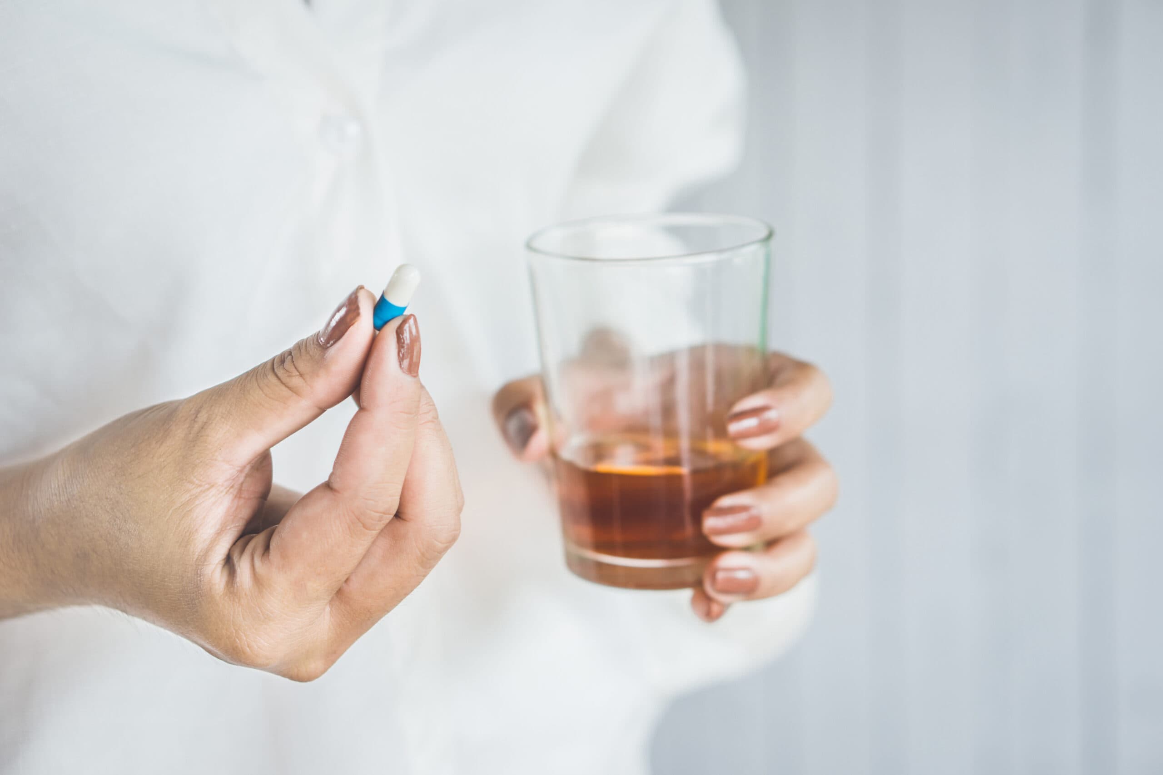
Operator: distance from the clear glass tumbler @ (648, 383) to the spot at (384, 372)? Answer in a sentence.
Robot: It comes to 110 millimetres.
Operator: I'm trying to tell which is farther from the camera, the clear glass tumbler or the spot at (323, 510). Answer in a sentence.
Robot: The farther one is the clear glass tumbler.
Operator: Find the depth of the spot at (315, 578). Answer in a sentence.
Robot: I'd estimate 276 millimetres.
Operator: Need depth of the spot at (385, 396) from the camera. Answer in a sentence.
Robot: I'd estimate 265 millimetres.
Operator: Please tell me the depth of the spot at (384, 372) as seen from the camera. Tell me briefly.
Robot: 263 millimetres from the camera.
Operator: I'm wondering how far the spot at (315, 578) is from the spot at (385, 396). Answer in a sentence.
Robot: The distance is about 45 millimetres.
